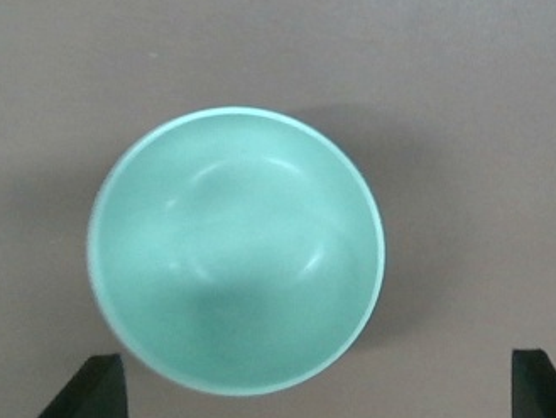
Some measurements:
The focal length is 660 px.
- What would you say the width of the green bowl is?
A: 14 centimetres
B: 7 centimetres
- A
